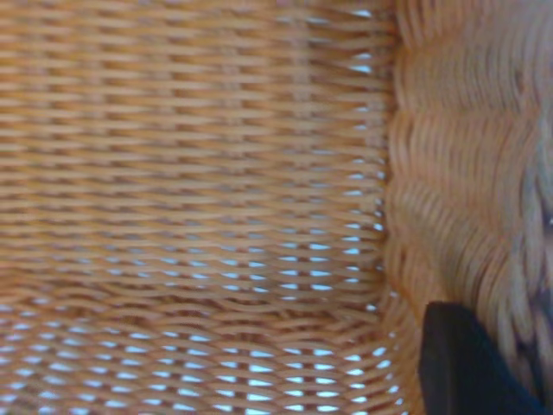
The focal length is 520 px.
Which is the closer of the two, pixel (498, 309) or pixel (256, 214)? Reply in plain English.
Closer: pixel (498, 309)
What's the depth to pixel (380, 60)? Roughly is fine. Reply in plain English.
Its depth is about 184 millimetres.
Which one is closer to the lens, pixel (374, 70) or pixel (459, 399), in this image? Reply in plain English.
Pixel (459, 399), it seems.
Depth reading at pixel (445, 348)? Roughly is fine. Reply in plain English.
It's roughly 105 millimetres from the lens.
Checking: how far is pixel (339, 101) from my camera right now? Roughly is fine. Reply in plain English.
It's about 189 millimetres away.
How far would I have to move to get from pixel (445, 348) to pixel (374, 70) in a straight line? Roughly is fine. Reply in plain English.
roughly 112 millimetres
